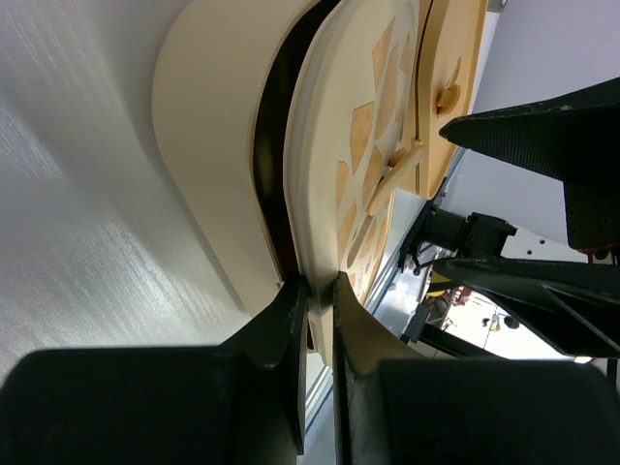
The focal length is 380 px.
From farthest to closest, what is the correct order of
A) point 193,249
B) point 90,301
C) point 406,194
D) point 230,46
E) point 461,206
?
point 461,206, point 406,194, point 193,249, point 90,301, point 230,46

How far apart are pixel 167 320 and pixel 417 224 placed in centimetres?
51.9

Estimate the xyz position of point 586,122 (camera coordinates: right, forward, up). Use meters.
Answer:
(0.111, 0.153, 0.045)

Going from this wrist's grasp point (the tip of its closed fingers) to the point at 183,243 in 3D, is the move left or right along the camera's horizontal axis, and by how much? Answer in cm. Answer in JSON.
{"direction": "left", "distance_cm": 5.2}

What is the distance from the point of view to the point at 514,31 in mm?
664

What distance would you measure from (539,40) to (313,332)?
74.5 cm

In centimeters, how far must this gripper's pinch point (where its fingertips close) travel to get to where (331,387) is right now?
39.1

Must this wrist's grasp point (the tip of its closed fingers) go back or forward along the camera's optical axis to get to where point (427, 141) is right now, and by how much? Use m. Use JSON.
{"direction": "forward", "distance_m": 0.087}

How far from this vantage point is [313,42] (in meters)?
0.09

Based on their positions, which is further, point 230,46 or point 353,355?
point 230,46

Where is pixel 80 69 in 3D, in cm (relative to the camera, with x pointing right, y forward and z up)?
(-5.7, 9.2, 4.0)

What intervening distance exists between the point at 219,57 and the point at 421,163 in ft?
0.64

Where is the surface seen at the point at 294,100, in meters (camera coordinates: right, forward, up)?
(-0.005, 0.086, 0.030)

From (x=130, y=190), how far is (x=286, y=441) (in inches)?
3.46

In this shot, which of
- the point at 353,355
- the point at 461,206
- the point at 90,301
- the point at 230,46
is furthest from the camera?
the point at 461,206

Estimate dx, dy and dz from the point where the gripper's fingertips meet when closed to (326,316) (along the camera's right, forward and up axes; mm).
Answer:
(4, -9, -12)

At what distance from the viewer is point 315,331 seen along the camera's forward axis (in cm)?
14.7

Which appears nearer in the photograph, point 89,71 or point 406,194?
point 89,71

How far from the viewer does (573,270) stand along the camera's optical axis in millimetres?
129

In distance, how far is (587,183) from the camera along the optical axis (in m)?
0.18

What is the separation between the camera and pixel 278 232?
4.56 inches

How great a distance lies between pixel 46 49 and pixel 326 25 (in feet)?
0.21

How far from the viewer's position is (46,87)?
0.09 metres

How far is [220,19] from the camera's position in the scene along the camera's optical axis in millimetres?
93

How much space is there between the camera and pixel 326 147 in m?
0.09

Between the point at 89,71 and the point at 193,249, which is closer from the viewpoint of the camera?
the point at 89,71
